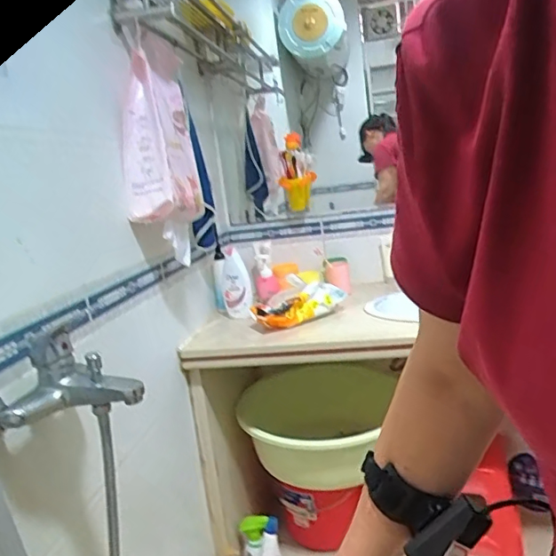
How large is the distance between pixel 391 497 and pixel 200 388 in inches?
34.49

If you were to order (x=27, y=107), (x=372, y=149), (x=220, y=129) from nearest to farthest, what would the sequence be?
(x=27, y=107) < (x=220, y=129) < (x=372, y=149)

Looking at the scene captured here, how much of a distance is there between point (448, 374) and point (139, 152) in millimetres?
811

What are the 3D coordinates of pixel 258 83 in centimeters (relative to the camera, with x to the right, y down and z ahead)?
(-7.1, -72.4, 197.8)

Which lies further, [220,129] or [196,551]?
[220,129]

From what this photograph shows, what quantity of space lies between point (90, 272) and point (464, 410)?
2.570 feet

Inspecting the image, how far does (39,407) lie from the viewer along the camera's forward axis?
640 mm

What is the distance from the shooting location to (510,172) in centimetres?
23.0

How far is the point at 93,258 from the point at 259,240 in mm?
684

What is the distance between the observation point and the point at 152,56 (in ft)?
3.558

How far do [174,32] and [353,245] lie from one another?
2.471ft

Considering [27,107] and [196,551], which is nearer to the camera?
[27,107]

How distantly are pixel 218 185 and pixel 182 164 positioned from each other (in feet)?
1.475

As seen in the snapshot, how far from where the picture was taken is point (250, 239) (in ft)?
5.372

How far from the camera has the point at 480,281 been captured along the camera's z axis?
0.833 feet

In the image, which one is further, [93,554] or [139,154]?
[139,154]

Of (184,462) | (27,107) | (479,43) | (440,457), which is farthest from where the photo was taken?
(184,462)

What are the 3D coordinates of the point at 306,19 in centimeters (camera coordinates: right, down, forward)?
(14.5, -129.4, 265.9)

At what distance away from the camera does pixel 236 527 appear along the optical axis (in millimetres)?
1359

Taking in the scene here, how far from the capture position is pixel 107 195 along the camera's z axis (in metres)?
1.087

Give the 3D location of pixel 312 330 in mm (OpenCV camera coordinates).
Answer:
(83, 128, 1288)

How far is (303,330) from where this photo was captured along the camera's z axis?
128.2 cm

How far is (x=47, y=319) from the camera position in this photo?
0.761 metres
